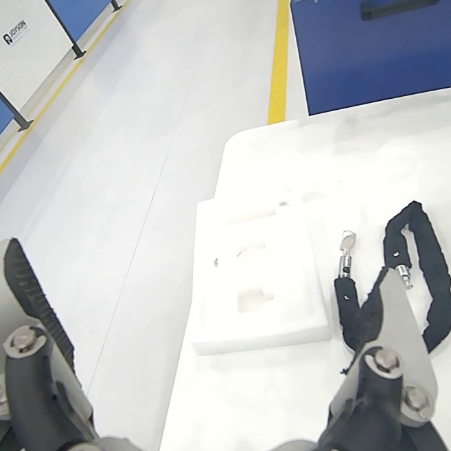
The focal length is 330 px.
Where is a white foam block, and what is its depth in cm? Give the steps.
Position in the image: (258, 276)
Endpoints: (193, 278), (315, 265)
Size in the image = √((315 − 193)² + (278 − 265)²) = 123 px
Physical size ≈ 19.9 cm
Depth = focal length × physical size / size in the image = 330 × 19.9 / 123 = 53.4 cm
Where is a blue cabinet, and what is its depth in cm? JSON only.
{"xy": [397, 29], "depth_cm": 64.9}
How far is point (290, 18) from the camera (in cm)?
254.0
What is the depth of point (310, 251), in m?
0.506
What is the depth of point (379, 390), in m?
0.076
